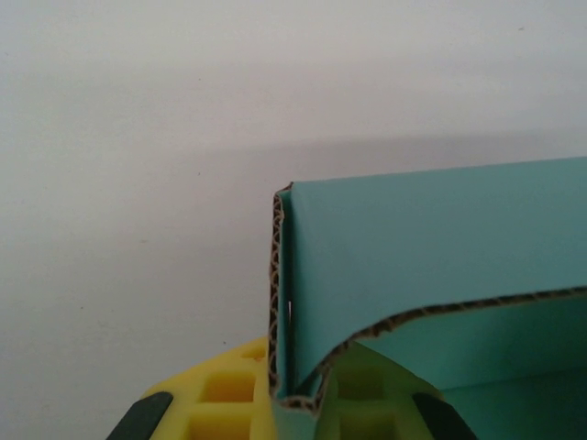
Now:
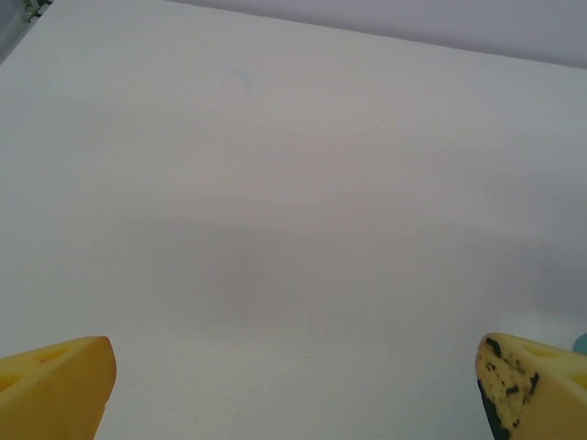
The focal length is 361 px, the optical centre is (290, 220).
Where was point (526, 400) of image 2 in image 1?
on the gripper
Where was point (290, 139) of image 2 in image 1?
out of view
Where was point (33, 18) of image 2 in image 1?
out of view
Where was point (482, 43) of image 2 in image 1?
out of view
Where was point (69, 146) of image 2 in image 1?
out of view
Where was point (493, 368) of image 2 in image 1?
on the gripper
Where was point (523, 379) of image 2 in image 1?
on the gripper
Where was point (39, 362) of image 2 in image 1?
on the gripper
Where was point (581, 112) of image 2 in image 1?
out of view
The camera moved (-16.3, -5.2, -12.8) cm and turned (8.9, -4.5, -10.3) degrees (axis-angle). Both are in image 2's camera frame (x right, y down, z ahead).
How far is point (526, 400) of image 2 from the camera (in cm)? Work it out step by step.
Match in image 1: it moves with the camera, so can't triangulate
Depth ≈ 7.6 cm
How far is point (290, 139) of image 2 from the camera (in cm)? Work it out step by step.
Match in image 1: out of view, so can't triangulate
Depth ≈ 36.4 cm
